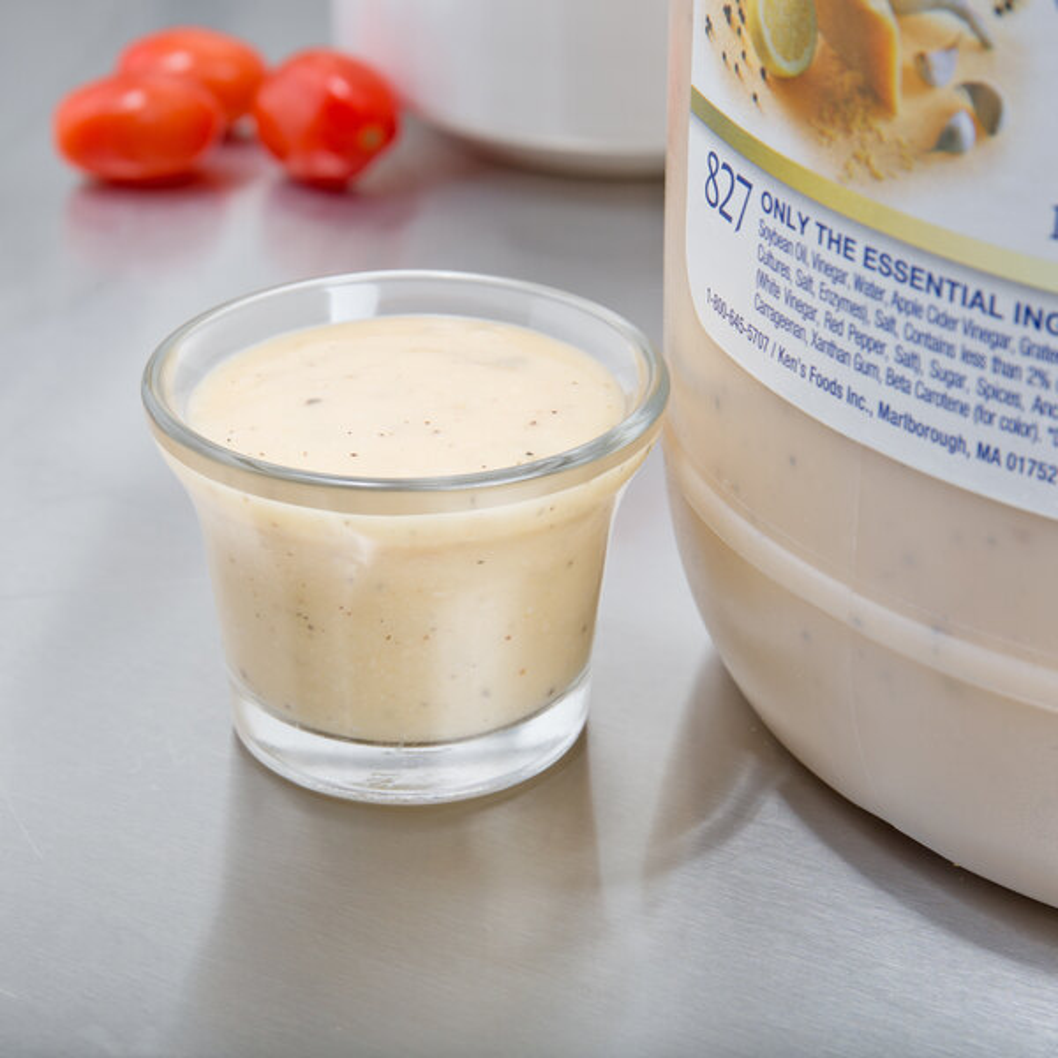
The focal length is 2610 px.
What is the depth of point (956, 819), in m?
0.302
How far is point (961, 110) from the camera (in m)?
0.266
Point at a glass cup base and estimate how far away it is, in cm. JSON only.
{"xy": [413, 760], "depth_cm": 32.3}
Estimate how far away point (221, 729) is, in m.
0.346
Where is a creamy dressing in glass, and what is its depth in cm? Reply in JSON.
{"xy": [406, 573], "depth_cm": 30.9}
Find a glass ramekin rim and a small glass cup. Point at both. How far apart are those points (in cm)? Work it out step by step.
Glass ramekin rim: at (469, 480), depth: about 30.1 cm
Small glass cup: at (408, 563), depth: about 30.8 cm
Offset across the image: about 1.2 cm
Depth offset = 30.8 - 30.1 = 0.7 cm
Total distance = sqrt(offset across the image^2 + depth offset^2) = sqrt(1.2^2 + 0.7^2) = 1.4 cm
